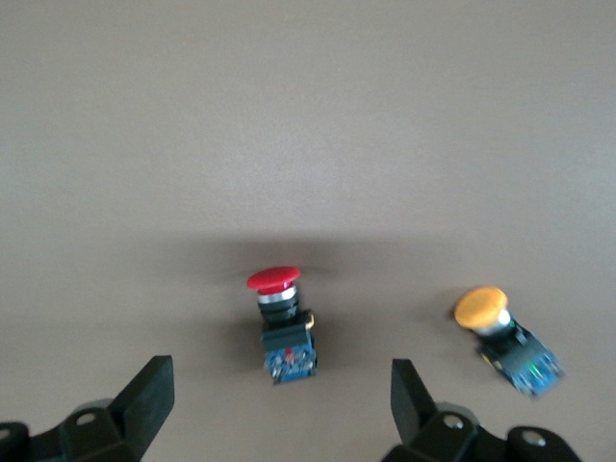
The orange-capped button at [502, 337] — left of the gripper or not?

No.

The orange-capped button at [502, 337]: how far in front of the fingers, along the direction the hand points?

Around 0.100 meters to go.

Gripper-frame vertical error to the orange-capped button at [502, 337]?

Move the gripper 0.028 meters down.

